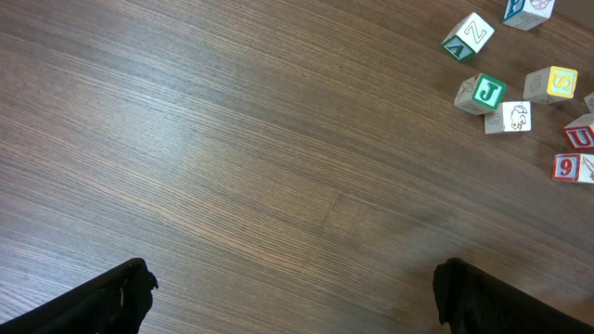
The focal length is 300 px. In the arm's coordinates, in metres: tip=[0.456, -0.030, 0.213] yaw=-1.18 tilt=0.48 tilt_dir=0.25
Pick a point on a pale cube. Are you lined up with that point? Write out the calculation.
Pale cube: at (467, 38)
Where the gripper would land: (281, 202)
Gap right in the picture ≈ 0.186 m
Gap up in the picture ≈ 0.171 m
Picture right, in the arm's axes = (cos(yaw), sin(yaw)) = (cos(-1.18), sin(-1.18)) = (0.381, -0.925)
Picture up, in the arm's axes = (-sin(yaw), cos(yaw)) = (0.925, 0.381)
Move = gap right · picture right + gap up · picture up = 0.186 · (0.381, -0.925) + 0.171 · (0.925, 0.381) = (0.229, -0.107) m
New position = tip + move = (0.456, -0.030) + (0.229, -0.107) = (0.685, -0.137) m
Distance to move = √(0.229² + (-0.107)²) = 0.253 m
Lined up (within 0.02 m)? 0.253 ≥ 0.02, so no
